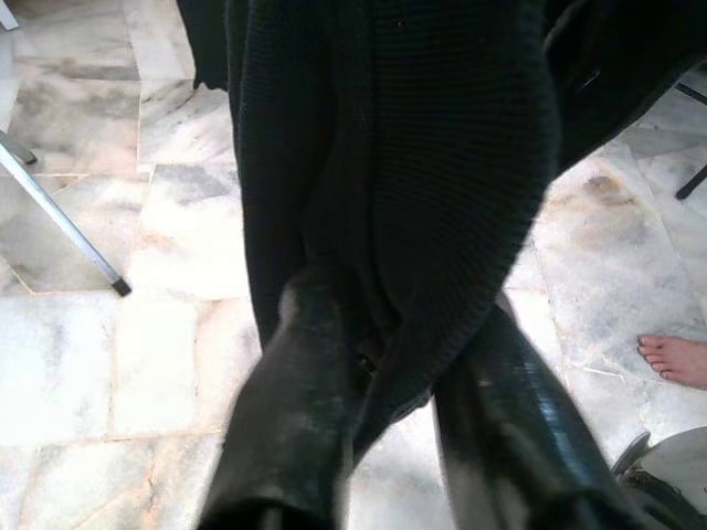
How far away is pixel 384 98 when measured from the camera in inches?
2.74

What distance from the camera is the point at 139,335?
79.5 cm

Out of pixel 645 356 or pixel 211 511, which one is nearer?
pixel 211 511

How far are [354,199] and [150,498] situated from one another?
77.1 cm

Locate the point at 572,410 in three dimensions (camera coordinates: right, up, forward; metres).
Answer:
(0.031, -0.020, 0.062)

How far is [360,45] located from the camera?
0.069 meters

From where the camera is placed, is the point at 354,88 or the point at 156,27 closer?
the point at 354,88

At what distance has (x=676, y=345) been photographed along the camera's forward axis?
0.811 meters

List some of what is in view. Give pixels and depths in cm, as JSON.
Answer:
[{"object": "marble floor", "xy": [145, 266], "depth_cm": 85.8}]

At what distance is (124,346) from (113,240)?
0.230 metres

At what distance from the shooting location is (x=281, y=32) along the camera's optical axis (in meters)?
0.079

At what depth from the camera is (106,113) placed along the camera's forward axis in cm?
106.2

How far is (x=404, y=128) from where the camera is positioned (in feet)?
0.224

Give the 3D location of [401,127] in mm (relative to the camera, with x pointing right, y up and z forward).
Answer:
(7, 22, 69)

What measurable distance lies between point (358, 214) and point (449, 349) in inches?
1.24

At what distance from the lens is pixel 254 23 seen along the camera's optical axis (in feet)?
0.263

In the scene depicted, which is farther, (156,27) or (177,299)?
(156,27)

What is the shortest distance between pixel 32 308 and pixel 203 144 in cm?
48.2
